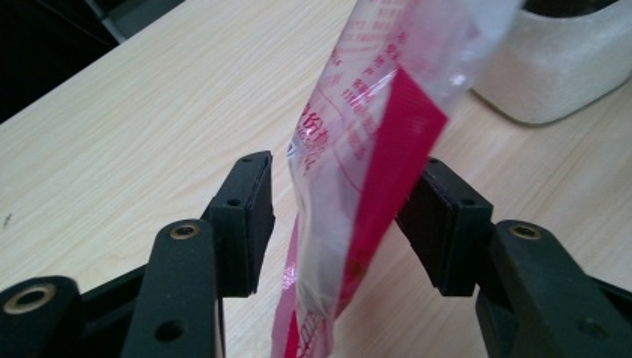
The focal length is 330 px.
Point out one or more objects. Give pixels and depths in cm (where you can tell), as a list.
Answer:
- red-and-clear plastic packet (358, 170)
- white container (562, 66): 14.9 cm

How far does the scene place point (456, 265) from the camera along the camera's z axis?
0.266 feet

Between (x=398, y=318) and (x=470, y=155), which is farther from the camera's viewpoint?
(x=470, y=155)

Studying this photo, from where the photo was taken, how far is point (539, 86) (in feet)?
0.53

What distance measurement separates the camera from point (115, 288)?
2.71 inches

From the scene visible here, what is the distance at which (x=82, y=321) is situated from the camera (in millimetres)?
61

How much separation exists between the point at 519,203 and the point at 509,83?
0.06 metres

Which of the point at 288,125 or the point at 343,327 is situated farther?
the point at 288,125

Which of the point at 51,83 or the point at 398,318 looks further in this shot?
the point at 51,83

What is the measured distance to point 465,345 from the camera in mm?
135

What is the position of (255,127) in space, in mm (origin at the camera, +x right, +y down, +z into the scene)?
(-48, -41, 257)

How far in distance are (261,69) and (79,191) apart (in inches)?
7.50

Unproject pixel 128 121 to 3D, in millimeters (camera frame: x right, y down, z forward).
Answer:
(-186, -58, 323)

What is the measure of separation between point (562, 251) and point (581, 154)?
0.447 ft

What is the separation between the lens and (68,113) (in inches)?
14.70

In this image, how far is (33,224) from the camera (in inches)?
10.59

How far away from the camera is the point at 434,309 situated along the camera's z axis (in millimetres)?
146

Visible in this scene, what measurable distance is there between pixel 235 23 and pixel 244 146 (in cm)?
21.0
